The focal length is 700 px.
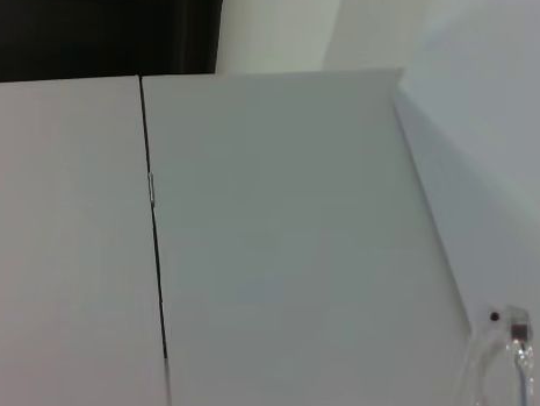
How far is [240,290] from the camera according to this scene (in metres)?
0.777

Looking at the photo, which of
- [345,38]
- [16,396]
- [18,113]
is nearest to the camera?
[16,396]

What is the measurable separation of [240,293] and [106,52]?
268.0 cm

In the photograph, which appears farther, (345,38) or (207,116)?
(345,38)

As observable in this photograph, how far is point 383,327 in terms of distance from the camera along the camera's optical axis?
0.776 metres

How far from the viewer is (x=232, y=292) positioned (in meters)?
0.775

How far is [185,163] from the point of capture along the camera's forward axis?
856mm

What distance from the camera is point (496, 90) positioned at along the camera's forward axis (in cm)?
73.2

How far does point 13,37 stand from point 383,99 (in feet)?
8.379

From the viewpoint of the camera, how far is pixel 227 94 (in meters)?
0.920

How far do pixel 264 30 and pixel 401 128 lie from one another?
1329 mm

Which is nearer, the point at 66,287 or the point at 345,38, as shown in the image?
the point at 66,287

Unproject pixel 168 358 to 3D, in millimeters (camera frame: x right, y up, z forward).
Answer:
(-104, -161, 729)

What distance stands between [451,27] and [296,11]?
105.7 cm

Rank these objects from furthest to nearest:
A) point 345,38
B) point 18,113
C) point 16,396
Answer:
point 345,38 > point 18,113 > point 16,396

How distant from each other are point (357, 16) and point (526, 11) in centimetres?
78.4

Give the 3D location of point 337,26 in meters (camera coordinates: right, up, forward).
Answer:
(0.148, 0.387, 1.546)

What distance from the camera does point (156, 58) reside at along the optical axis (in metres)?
3.302

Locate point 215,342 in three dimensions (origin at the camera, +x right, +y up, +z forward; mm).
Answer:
(-58, -147, 744)

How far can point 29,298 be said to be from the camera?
0.750 metres

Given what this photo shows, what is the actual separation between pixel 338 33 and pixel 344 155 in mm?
721

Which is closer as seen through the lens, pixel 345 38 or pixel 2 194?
pixel 2 194

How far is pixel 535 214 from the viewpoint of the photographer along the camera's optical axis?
26.43 inches
